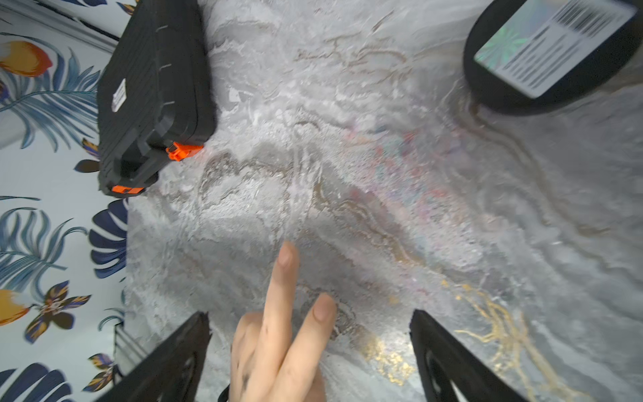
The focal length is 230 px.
Point to a round black tin. Don't guess: give "can't see it" if it isn't shown.
Answer:
column 553, row 52
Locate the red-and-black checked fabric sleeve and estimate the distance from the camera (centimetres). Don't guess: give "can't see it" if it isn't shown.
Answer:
can't see it
The point at column 468, row 213 is how far from the camera? (in centimetres)
Answer:
17.9 cm.
Which of these two is further from the camera: the point at column 216, row 20, the point at column 572, row 347?
Answer:
The point at column 216, row 20.
Give the pixel coordinates of a shut black tool case. Don't guess: give "can't see it" if it isn't shown.
Answer:
column 153, row 90
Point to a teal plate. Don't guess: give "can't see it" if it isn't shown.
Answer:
can't see it
